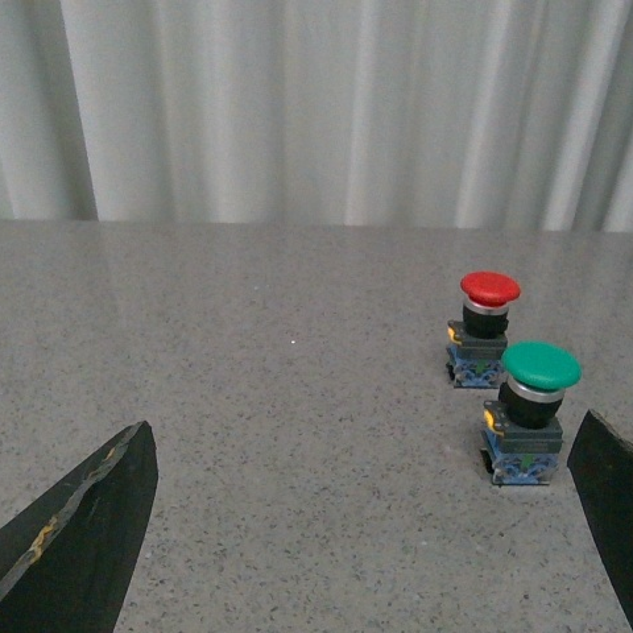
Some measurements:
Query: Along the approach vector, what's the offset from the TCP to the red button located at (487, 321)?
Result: It's 22 centimetres.
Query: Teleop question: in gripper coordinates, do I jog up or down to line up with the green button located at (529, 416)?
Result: It's down in the gripper's frame.
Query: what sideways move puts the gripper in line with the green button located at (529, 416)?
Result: Around 10 centimetres to the right.
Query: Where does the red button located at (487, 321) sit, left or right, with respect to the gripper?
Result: From what I can see, right.
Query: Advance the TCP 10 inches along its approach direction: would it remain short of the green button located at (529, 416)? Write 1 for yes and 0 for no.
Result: 0
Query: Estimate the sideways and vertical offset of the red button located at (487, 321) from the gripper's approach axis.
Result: The gripper should go 11 centimetres to the right and 10 centimetres down.
